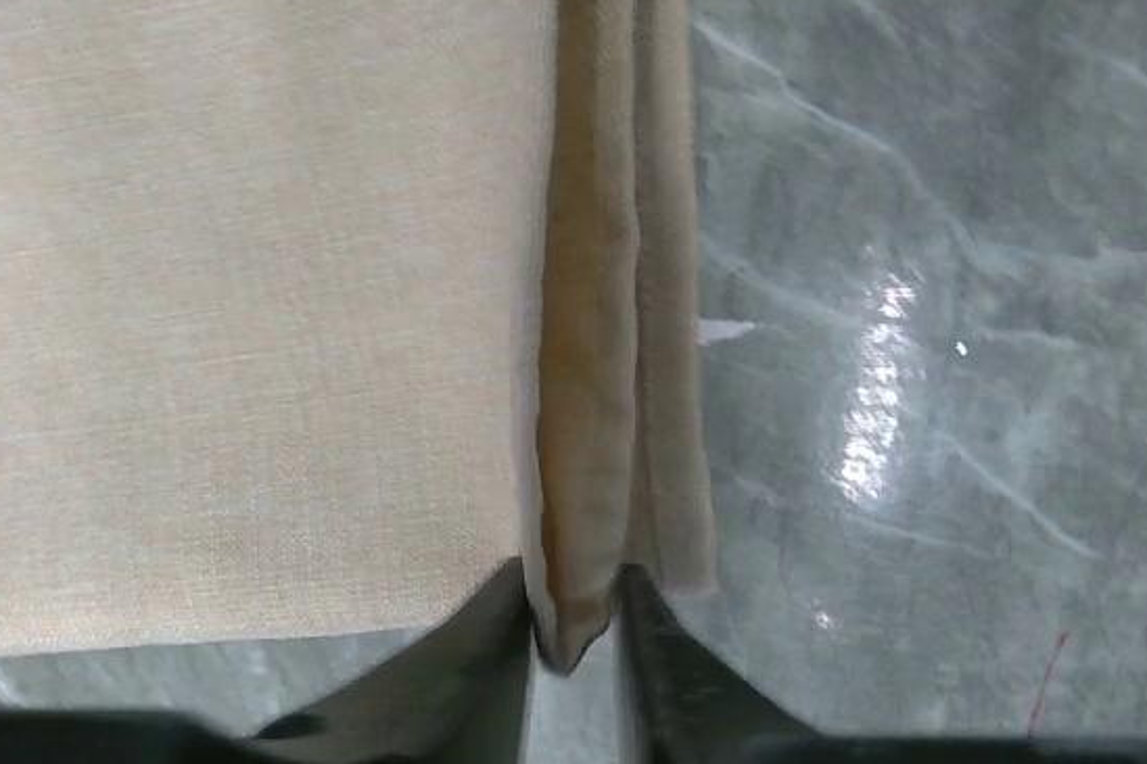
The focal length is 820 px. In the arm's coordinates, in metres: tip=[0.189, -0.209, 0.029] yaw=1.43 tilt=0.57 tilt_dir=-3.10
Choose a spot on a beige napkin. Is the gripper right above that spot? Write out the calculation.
Beige napkin: pixel (320, 324)
Spot straight below the gripper: (574, 582)
Gap right in the image: about -0.053 m
Gap up in the image: about 0.043 m
Image right, in the arm's axes = (cos(yaw), sin(yaw)) = (cos(1.43), sin(1.43)) = (0.140, 0.990)
Image up, in the arm's axes = (-sin(yaw), cos(yaw)) = (-0.990, 0.140)
Move = gap right * image right + gap up * image up = -0.053 * (0.140, 0.990) + 0.043 * (-0.990, 0.140) = (-0.050, -0.046) m
Target = tip + move = (0.189, -0.209) + (-0.050, -0.046) = (0.139, -0.255) m
Length of the move = sqrt((-0.050)^2 + (-0.046)^2) = 0.068 m
Lined up (within 0.02 m)? 0.068 >= 0.02, so no
